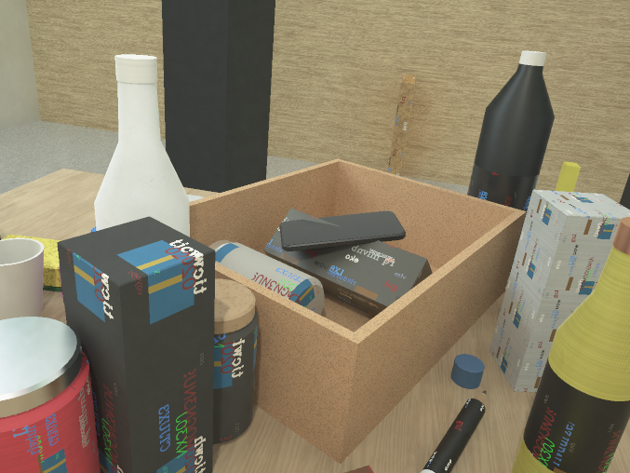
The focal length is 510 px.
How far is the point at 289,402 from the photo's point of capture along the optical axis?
0.45m

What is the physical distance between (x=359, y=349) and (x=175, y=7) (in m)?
2.33

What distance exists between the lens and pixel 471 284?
0.57 m

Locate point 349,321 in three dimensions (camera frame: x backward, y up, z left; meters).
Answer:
(-0.615, -0.102, -0.041)

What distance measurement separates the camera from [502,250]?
2.092ft

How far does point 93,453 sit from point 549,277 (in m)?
0.40

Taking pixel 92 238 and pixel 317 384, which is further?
pixel 317 384

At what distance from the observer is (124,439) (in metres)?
0.33

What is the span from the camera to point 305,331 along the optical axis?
1.343 ft

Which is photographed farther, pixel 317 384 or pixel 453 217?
pixel 453 217

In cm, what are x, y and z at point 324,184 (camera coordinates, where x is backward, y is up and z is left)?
(-80.8, 8.2, -1.5)

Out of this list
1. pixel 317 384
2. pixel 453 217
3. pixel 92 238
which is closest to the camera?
pixel 92 238

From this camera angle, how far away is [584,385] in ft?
1.18

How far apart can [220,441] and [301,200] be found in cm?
41.5

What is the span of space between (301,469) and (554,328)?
0.27 metres

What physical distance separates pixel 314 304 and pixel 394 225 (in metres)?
0.14

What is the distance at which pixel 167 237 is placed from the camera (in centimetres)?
33.5

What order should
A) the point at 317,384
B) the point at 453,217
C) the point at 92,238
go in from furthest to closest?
the point at 453,217
the point at 317,384
the point at 92,238

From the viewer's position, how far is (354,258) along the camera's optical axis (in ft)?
1.96

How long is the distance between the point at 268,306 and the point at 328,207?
43.0 cm

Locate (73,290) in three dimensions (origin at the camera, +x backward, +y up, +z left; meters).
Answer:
(-0.318, -0.035, 0.153)

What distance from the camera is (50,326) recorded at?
31.7 centimetres
